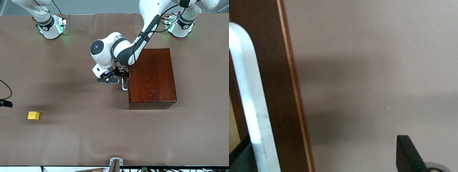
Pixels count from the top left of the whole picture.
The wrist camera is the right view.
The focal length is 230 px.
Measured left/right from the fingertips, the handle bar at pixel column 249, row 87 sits 3.9 centimetres to the left.
